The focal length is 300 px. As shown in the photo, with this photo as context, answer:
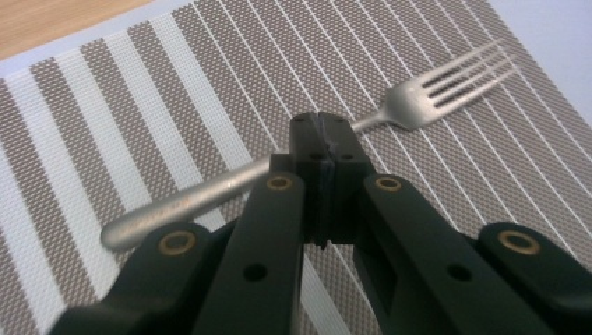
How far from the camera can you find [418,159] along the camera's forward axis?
137 millimetres

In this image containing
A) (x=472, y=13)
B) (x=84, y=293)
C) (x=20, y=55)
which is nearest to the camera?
(x=84, y=293)

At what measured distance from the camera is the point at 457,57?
15.1 centimetres

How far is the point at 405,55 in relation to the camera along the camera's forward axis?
15.1 centimetres

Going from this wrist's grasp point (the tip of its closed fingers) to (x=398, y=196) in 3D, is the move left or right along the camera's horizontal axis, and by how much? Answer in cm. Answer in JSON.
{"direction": "right", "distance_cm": 2.1}

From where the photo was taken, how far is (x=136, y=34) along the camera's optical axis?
0.466 feet

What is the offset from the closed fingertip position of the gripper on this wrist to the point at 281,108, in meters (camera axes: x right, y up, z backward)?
(-0.011, 0.023, -0.031)

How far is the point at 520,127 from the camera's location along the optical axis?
145 millimetres

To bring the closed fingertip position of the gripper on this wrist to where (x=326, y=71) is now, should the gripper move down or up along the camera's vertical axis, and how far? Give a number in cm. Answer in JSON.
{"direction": "up", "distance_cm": 4.1}

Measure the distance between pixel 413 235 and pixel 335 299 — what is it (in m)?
0.069

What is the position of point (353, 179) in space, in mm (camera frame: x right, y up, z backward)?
(16, -3, -85)

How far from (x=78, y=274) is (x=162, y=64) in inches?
3.70

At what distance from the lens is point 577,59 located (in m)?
0.157

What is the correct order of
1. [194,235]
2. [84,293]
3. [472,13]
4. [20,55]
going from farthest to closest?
[472,13] → [20,55] → [84,293] → [194,235]

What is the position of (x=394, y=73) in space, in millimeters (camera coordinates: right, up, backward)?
(48, 46, -147)

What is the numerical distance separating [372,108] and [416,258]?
0.320 ft

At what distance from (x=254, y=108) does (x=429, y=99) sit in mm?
82

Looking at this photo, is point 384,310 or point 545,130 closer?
point 384,310

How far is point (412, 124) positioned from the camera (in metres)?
0.139

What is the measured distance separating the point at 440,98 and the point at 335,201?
9.1 centimetres

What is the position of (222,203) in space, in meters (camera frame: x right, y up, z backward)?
(-0.031, -0.015, -0.126)

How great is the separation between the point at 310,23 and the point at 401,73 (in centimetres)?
5.1

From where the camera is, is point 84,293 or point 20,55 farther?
point 20,55

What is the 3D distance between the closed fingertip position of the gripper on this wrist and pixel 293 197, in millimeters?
35

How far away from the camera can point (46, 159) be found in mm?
125

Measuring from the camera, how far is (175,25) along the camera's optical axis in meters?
0.145

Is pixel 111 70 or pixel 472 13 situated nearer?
pixel 111 70
